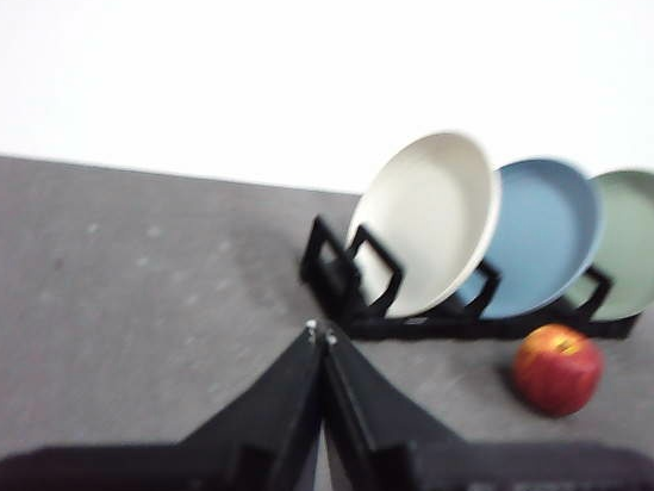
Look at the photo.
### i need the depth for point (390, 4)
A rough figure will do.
It's roughly 77 centimetres from the lens.

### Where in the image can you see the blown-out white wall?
(169, 39)

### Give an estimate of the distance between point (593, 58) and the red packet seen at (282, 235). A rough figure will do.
I can't see the red packet here.

